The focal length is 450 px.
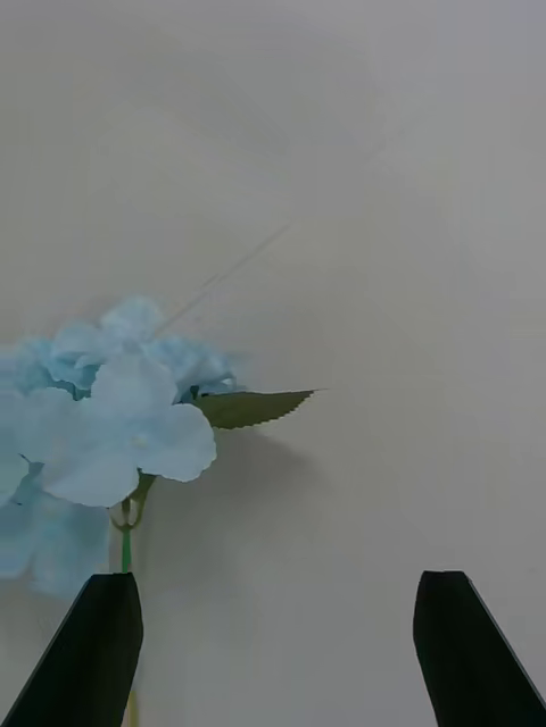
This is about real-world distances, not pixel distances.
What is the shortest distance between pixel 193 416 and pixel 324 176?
0.216 metres

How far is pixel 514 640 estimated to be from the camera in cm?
22.0

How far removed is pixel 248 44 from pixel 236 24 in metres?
0.028

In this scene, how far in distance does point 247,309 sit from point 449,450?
149mm

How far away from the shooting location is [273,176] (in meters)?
0.322

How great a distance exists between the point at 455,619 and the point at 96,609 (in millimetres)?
72

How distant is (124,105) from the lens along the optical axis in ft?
1.194

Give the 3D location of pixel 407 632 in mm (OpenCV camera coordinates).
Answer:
(72, 137, 227)

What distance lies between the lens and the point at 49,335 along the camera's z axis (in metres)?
0.308

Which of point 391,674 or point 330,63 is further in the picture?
point 330,63

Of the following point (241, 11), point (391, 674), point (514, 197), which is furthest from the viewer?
point (241, 11)

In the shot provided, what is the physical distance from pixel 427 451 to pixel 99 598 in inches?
8.03

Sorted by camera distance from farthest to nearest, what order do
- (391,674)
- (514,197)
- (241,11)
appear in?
(241,11), (514,197), (391,674)

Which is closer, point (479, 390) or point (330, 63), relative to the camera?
point (479, 390)

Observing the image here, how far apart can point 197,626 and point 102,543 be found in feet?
0.348

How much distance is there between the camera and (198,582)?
248 millimetres

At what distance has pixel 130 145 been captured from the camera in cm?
35.0

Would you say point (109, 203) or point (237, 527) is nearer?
point (237, 527)

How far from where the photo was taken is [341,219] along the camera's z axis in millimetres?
303

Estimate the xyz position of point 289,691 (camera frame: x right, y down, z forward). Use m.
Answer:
(0.011, 0.167, 0.226)

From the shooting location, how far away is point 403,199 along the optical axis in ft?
0.990

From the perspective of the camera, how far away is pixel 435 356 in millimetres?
267

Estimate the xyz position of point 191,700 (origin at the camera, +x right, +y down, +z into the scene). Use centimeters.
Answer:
(-3.9, 17.5, 23.1)
